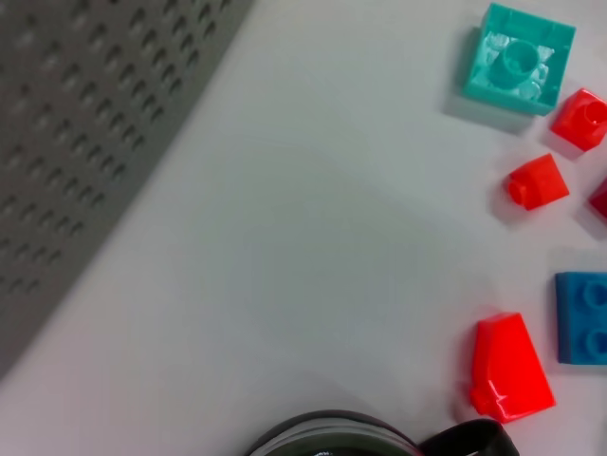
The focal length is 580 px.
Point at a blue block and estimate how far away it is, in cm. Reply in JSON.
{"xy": [580, 290], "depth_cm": 19.9}
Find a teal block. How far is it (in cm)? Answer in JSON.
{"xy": [519, 62], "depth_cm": 21.0}
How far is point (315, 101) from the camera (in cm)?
21.4
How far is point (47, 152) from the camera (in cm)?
13.1
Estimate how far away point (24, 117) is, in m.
0.12
